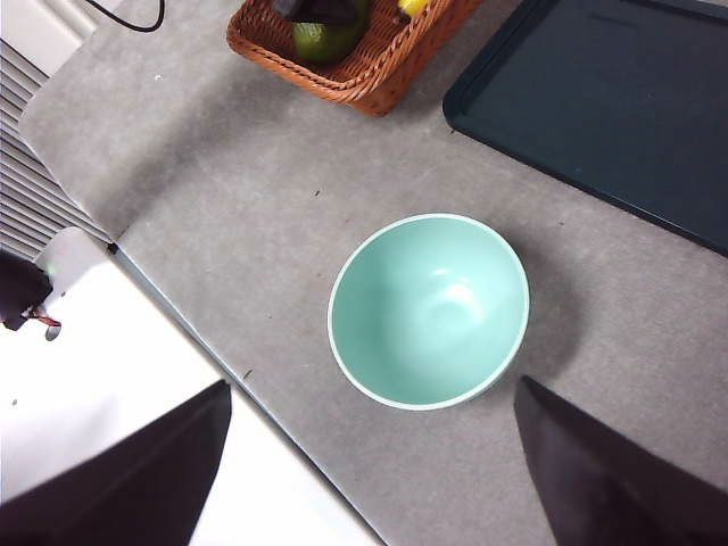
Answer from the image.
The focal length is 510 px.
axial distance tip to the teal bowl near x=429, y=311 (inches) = 8.3
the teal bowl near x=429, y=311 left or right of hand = right
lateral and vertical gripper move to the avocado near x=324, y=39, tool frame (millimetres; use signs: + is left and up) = [42, 99]
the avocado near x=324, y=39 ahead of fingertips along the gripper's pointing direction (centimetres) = 39.0
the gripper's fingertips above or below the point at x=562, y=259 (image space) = below
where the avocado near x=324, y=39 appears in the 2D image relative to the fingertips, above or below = above
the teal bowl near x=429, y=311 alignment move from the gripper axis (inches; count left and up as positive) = [-1.5, -3.1]
